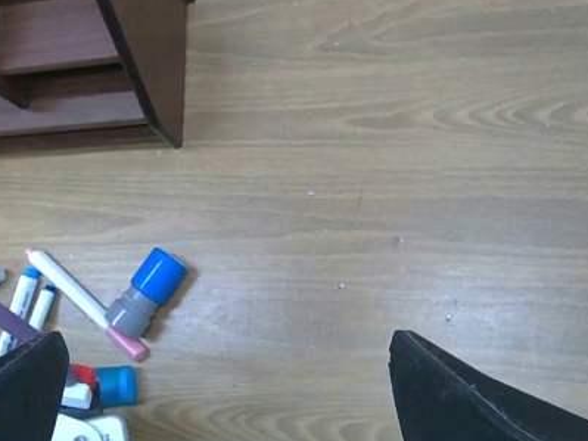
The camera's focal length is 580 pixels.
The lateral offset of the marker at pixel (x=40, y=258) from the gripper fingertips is 0.15m left.
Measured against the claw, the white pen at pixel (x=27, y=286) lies left.
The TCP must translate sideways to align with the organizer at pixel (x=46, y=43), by 0.12m left.
